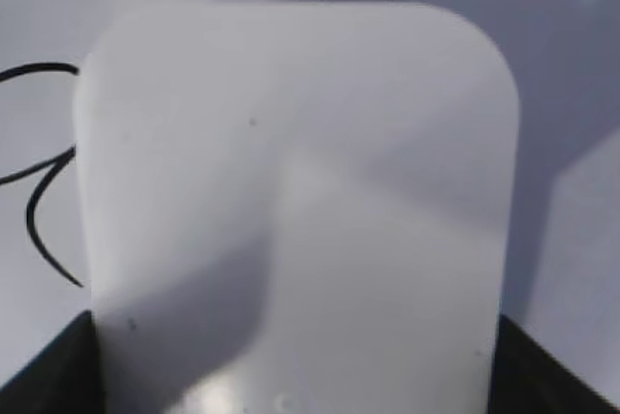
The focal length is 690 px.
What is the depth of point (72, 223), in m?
0.181
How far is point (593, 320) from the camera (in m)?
0.181
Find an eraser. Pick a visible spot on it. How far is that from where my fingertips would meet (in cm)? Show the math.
Where the fingertips would meet: pixel (290, 353), depth ≈ 12.1 cm
Eraser: pixel (294, 207), depth ≈ 10.3 cm
Ahead = object depth − fingertip depth = 10.3 − 12.1 = -1.8 cm
Right of the fingertips ≈ 0.1 cm
Down from the fingertips ≈ -2.6 cm
Distance = √(ahead² + right² + down²) = √((-1.8)² + 0.1² + (-2.6)²) = 3.2 cm
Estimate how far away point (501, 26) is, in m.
0.150
